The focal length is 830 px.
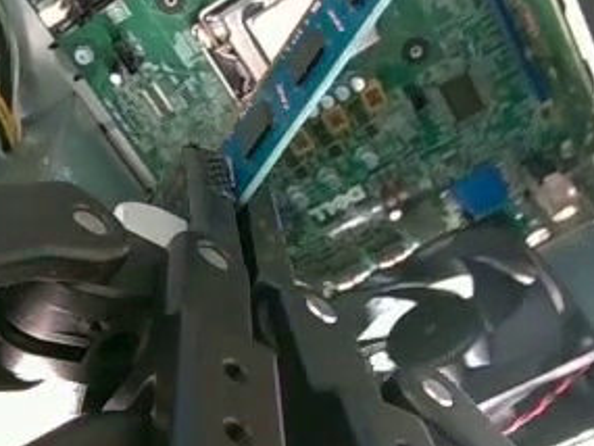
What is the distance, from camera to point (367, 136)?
1.246 feet

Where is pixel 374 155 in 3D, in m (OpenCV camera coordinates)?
(0.032, -0.030, 0.376)

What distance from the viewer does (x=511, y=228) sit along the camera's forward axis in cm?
33.7

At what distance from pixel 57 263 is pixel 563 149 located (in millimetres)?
329

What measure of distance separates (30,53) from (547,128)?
230 mm

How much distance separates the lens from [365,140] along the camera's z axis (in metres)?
0.381

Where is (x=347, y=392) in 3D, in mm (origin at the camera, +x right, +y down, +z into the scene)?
(6, 21, 104)

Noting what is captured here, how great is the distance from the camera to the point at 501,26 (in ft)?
1.197

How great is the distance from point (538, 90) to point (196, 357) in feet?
1.025

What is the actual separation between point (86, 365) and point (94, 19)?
0.253 m

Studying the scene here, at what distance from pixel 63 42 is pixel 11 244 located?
10.25 inches

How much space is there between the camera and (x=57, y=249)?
4.11 inches

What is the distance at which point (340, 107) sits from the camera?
0.364 metres

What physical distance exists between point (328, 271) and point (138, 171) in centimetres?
10.6

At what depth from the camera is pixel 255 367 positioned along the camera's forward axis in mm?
99

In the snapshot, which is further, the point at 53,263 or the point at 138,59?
the point at 138,59

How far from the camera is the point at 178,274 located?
115 millimetres

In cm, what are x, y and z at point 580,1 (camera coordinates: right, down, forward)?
(9.0, -7.2, 29.0)

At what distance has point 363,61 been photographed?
363 mm
